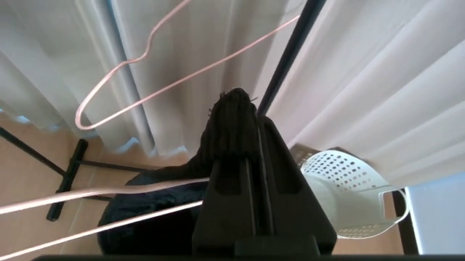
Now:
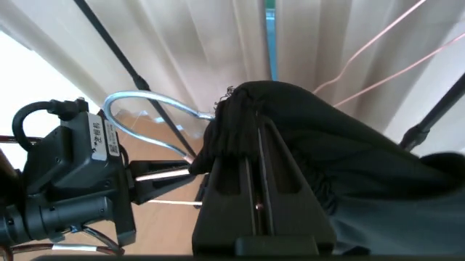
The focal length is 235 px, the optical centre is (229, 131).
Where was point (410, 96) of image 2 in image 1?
[261, 76]
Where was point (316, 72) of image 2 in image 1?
[175, 48]
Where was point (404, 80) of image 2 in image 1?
[255, 61]
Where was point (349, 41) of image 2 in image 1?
[197, 13]
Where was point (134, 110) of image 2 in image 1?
out of view
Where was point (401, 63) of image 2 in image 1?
[250, 43]
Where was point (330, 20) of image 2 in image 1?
out of view
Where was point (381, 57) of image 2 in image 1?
[235, 36]
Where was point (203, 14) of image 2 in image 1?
out of view
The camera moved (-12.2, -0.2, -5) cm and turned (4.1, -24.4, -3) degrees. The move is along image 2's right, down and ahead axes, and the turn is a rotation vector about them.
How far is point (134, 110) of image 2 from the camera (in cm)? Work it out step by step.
In image 1: out of view, so can't triangulate
Estimated depth ≈ 172.2 cm
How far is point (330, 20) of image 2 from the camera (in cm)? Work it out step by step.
In image 1: out of view, so can't triangulate
Estimated depth ≈ 53.6 cm
